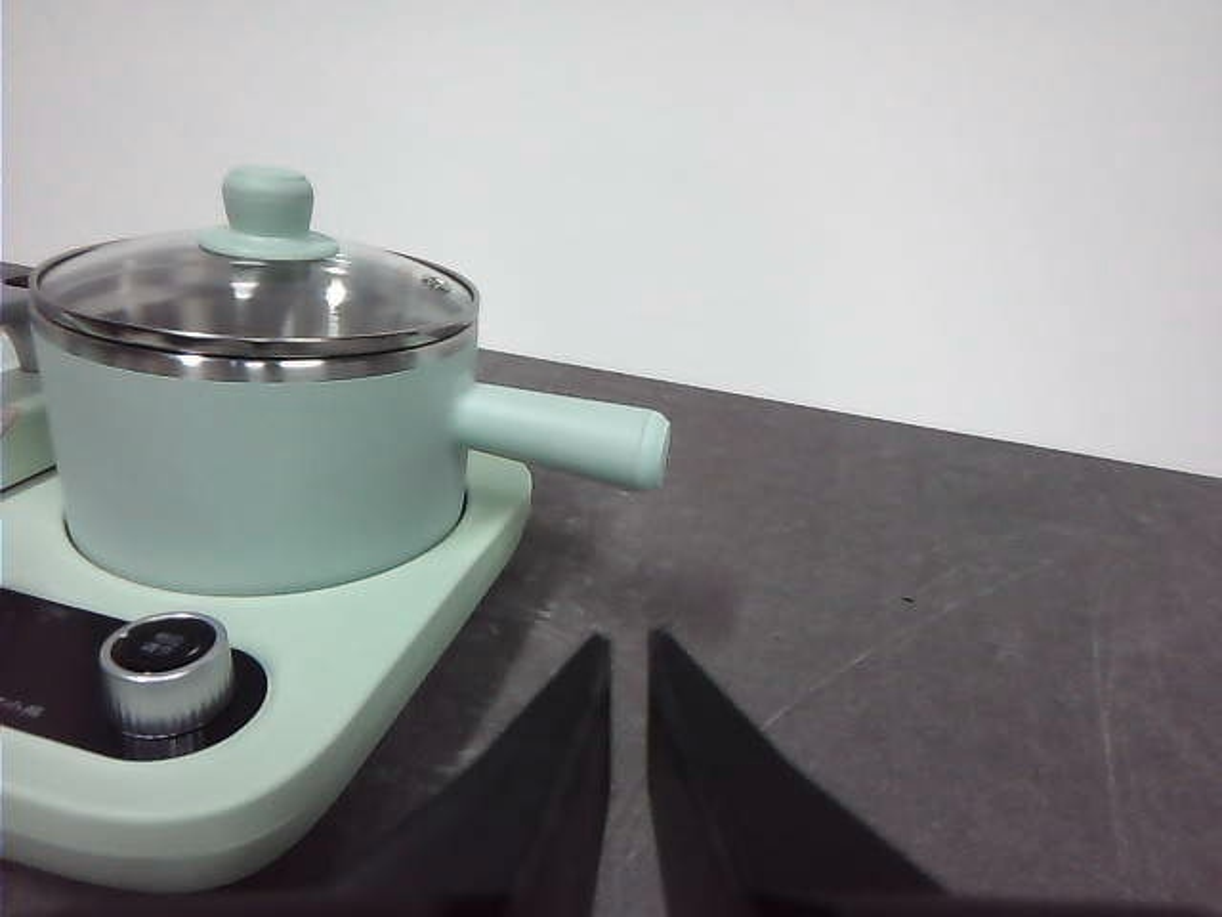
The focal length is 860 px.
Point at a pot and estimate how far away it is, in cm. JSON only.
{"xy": [270, 409], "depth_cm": 27.7}
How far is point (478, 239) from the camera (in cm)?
75.0
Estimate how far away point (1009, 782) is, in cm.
33.8
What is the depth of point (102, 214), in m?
0.816
